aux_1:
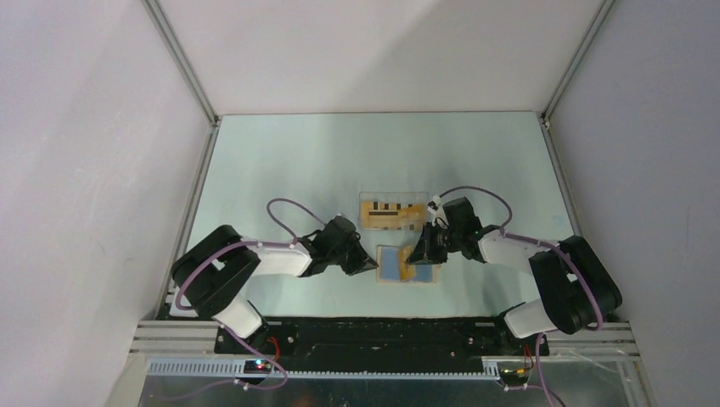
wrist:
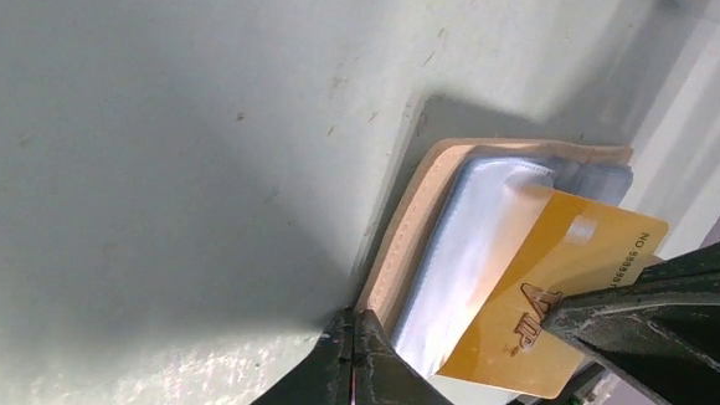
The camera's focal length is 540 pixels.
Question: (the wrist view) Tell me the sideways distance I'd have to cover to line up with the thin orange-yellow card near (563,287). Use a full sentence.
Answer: The lateral move that lines the hand up with the thin orange-yellow card near (563,287) is 0.074 meters right.

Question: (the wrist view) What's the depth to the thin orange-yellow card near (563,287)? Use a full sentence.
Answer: The range from the camera to the thin orange-yellow card near (563,287) is 0.190 meters.

